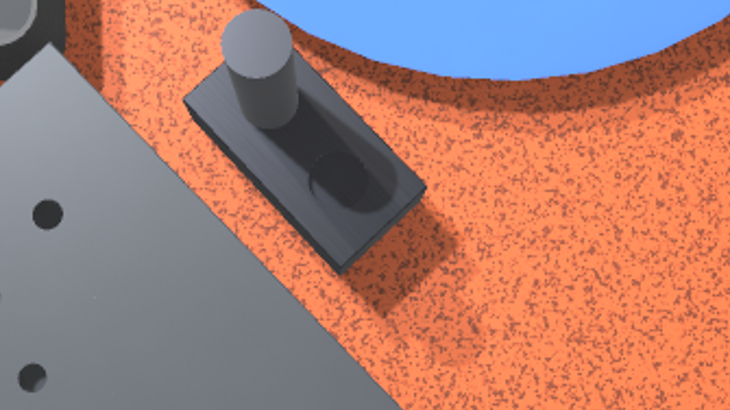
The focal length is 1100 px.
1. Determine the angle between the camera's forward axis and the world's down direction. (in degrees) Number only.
9
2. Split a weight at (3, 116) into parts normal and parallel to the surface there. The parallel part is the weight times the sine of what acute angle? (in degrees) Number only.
0
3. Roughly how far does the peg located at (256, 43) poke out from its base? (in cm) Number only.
6.0
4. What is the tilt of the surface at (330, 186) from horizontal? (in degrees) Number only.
0
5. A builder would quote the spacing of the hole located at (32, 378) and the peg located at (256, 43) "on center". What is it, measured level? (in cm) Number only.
10.9
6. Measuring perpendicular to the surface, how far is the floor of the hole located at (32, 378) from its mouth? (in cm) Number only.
0.8
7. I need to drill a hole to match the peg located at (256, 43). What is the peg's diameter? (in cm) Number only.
1.8
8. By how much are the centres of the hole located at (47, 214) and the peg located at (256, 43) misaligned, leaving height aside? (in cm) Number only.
7.6
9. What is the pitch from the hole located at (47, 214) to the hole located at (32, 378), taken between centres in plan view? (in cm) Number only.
4.8
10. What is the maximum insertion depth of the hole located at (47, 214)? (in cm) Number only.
1.2
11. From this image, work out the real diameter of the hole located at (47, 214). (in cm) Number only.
0.9
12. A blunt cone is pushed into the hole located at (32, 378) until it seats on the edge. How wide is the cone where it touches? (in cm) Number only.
0.9
